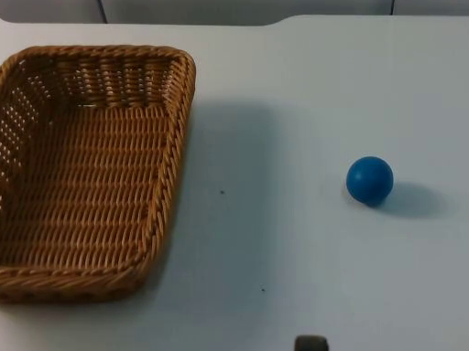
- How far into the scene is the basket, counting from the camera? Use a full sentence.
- Seen from the camera, the basket lies at a depth of 552 millimeters.
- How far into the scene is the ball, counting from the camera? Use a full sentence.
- Seen from the camera, the ball lies at a depth of 496 millimeters.
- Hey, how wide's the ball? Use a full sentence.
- The physical width of the ball comes out to 42 millimeters.
